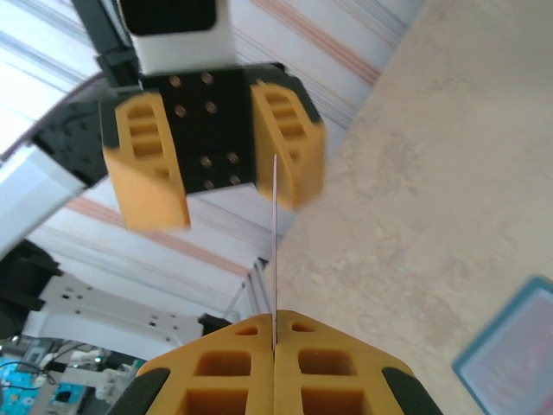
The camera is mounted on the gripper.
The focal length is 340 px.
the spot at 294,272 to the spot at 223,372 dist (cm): 55.7
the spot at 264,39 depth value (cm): 64.6
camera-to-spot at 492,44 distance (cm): 42.3
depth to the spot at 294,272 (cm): 62.2
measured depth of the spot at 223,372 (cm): 7.4
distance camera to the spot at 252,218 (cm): 76.9
